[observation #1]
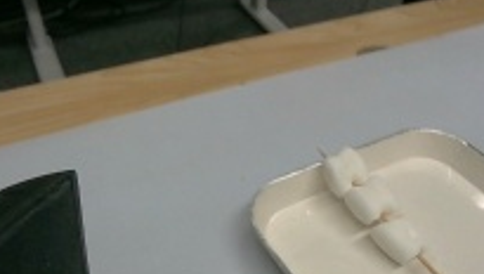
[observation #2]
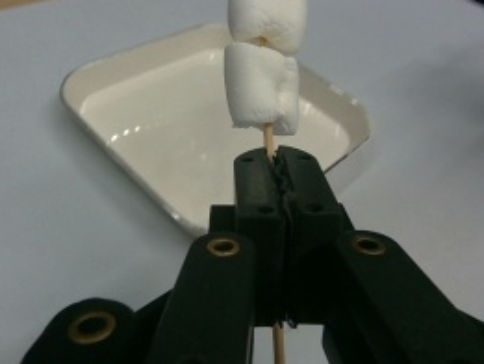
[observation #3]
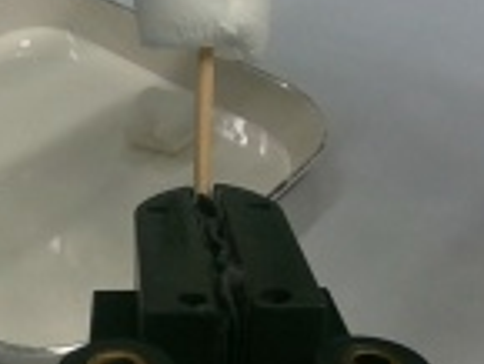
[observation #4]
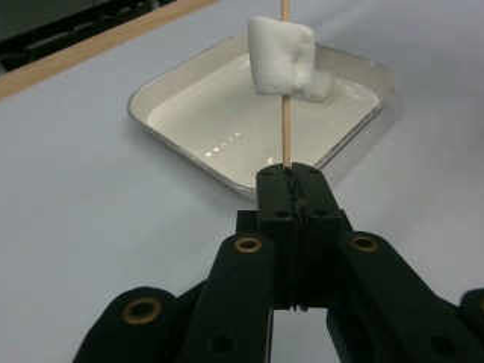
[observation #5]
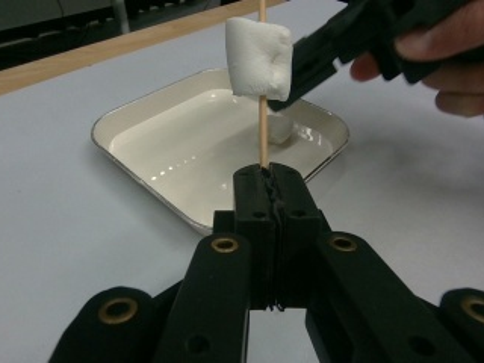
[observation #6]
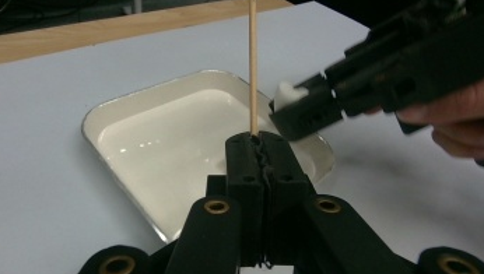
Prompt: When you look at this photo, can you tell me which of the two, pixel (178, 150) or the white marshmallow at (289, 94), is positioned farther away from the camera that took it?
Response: pixel (178, 150)

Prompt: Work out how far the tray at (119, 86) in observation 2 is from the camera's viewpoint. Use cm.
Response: 26.0 cm

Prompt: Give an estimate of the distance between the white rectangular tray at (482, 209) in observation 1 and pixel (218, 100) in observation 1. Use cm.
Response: 19.1 cm

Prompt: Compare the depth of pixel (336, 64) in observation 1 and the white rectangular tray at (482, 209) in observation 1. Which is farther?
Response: pixel (336, 64) in observation 1

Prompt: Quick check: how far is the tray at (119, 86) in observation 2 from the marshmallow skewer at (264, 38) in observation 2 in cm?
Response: 18.6 cm

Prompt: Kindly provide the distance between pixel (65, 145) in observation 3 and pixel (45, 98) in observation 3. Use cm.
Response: 2.8 cm

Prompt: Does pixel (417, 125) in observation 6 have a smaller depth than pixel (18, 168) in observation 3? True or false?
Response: true

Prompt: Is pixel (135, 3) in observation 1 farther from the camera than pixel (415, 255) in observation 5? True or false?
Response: true

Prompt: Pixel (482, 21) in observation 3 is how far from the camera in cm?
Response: 37.9 cm

